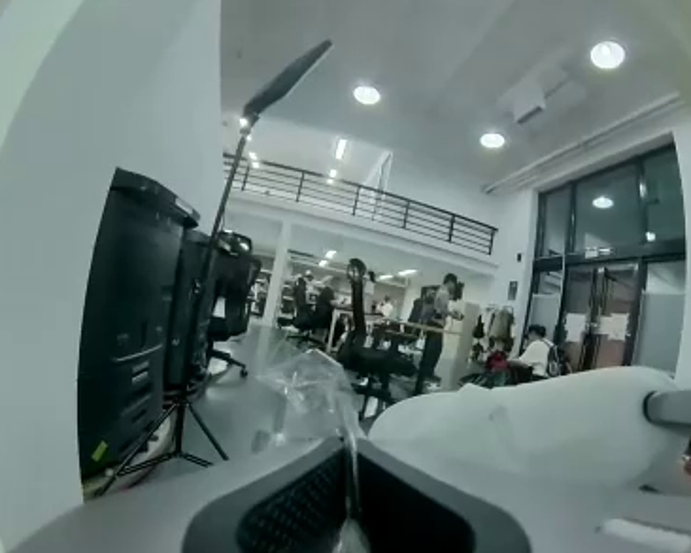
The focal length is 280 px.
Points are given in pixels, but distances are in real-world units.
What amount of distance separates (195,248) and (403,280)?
6.149 metres

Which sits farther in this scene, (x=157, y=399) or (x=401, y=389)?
(x=401, y=389)

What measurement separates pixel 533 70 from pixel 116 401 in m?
6.205

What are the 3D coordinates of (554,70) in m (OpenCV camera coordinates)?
(3.390, -3.446, 3.565)

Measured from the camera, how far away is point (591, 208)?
4630 millimetres

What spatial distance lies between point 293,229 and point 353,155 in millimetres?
2490

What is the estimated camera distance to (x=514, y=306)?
5.887 m

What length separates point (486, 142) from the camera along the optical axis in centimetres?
553.4

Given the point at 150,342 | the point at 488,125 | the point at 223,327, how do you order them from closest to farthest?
the point at 150,342 → the point at 223,327 → the point at 488,125

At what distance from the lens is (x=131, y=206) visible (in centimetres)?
69.5

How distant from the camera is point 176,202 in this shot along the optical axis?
830mm

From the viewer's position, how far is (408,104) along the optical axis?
5.373 metres

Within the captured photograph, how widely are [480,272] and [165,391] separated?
699.1 centimetres

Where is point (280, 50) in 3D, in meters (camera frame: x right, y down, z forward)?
(-1.178, -4.204, 4.505)

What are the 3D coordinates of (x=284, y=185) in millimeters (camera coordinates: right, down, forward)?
(-1400, -2096, 6380)

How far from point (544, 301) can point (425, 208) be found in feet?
11.263

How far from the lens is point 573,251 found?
4.951 m

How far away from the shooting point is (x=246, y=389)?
2.014 metres

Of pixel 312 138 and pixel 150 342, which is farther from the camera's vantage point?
pixel 312 138

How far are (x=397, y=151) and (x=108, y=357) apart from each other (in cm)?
730.7

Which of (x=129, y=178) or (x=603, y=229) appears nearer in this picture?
(x=129, y=178)

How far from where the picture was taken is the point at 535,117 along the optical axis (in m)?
4.651

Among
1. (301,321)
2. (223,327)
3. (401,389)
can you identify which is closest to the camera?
(223,327)
